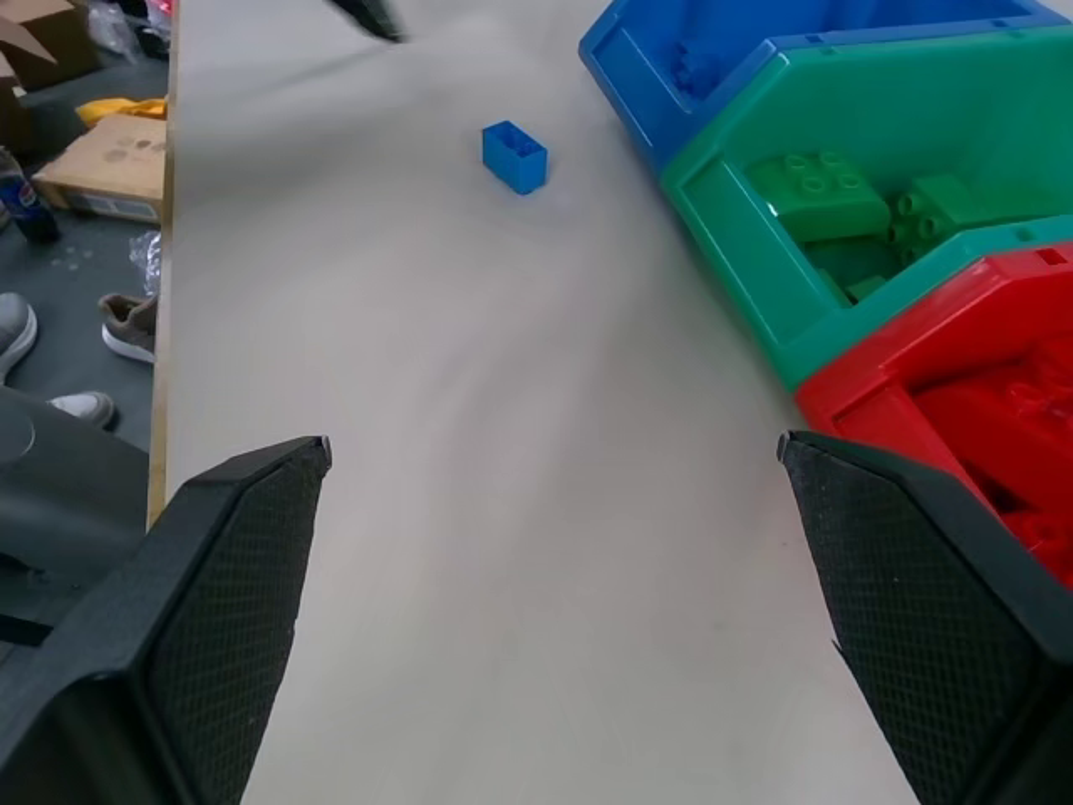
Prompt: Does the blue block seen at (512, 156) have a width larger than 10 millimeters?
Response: Yep

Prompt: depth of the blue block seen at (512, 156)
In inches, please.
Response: Around 12.4 inches

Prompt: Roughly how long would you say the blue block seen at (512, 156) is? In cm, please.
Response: Around 3.9 centimeters

